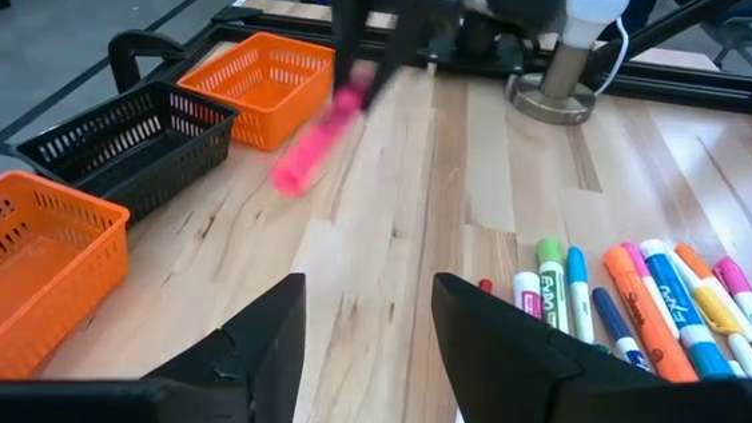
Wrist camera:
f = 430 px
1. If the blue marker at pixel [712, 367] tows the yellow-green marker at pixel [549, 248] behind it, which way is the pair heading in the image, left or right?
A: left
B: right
B: right
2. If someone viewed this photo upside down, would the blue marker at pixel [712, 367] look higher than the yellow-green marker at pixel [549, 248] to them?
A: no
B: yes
B: yes
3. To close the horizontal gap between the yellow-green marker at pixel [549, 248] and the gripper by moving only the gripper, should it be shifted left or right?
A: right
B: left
A: right
